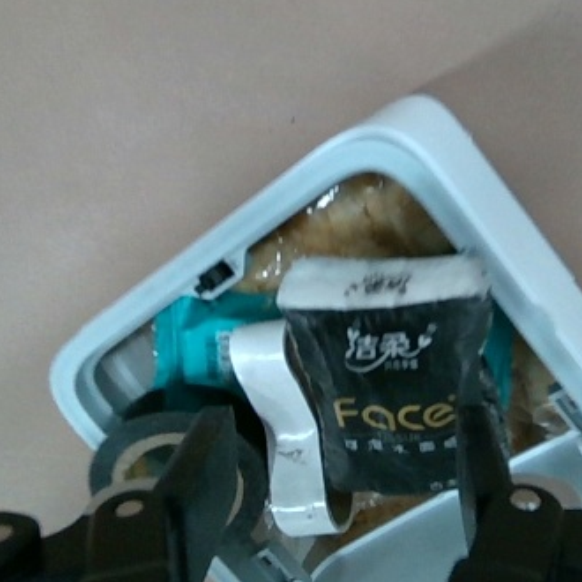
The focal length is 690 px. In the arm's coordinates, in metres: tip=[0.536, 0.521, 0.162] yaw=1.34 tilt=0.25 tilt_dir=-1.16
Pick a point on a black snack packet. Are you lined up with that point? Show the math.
Black snack packet: pixel (394, 381)
Where the gripper would land: (352, 417)
Offset right in the picture ~ 0.011 m
Offset up in the picture ~ 0.012 m
Picture right, in the arm's axes = (cos(yaw), sin(yaw)) = (cos(1.34), sin(1.34)) = (0.229, 0.973)
Picture up, in the arm's axes = (-sin(yaw), cos(yaw)) = (-0.973, 0.229)
Move = offset right * picture right + offset up * picture up = 0.011 * (0.229, 0.973) + 0.012 * (-0.973, 0.229) = (-0.009, 0.013) m
Goal = tip + move = (0.536, 0.521) + (-0.009, 0.013) = (0.527, 0.534) m
Length of the move = sqrt((-0.009)**2 + 0.013**2) = 0.016 m
Lined up (within 0.02 m)? 0.016 < 0.02, so yes
